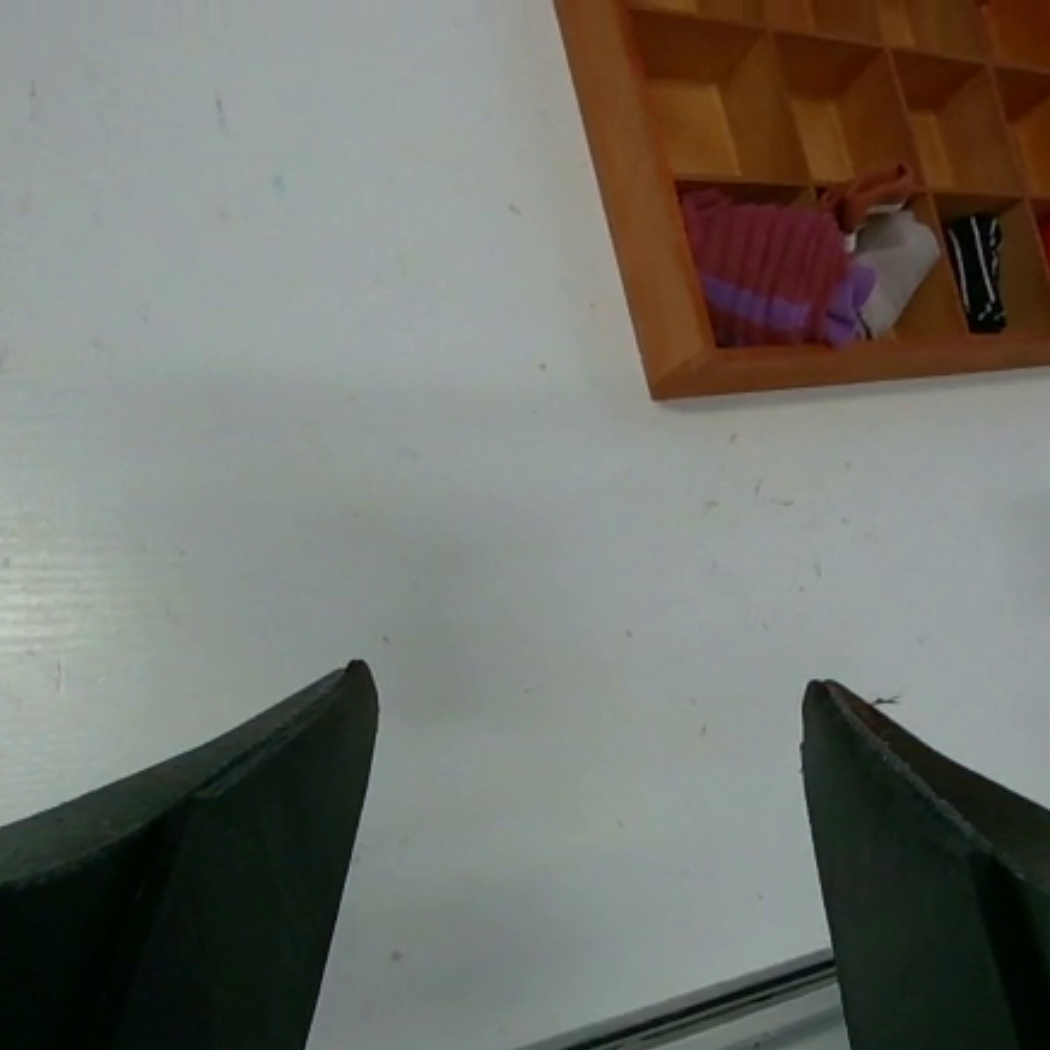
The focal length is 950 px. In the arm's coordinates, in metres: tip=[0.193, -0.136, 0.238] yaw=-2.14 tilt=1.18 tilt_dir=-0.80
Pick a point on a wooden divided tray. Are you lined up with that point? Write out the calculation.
Wooden divided tray: at (776, 102)
Going straight down, the gripper lands at: (302, 755)
Error right in the image ≈ 0.190 m
Error up in the image ≈ 0.330 m
Image right, in the arm's axes = (cos(yaw), sin(yaw)) = (cos(-2.14), sin(-2.14)) = (-0.539, -0.842)
Image up, in the arm's axes = (-sin(yaw), cos(yaw)) = (0.842, -0.539)
Move = error right × image right + error up × image up = 0.190 × (-0.539, -0.842) + 0.330 × (0.842, -0.539) = (0.175, -0.338) m
Target = tip + move = (0.193, -0.136) + (0.175, -0.338) = (0.368, -0.474) m
Length of the move = √(0.175² + (-0.338)²) = 0.381 m
Lined up (within 0.02 m)? 0.381 ≥ 0.02, so no
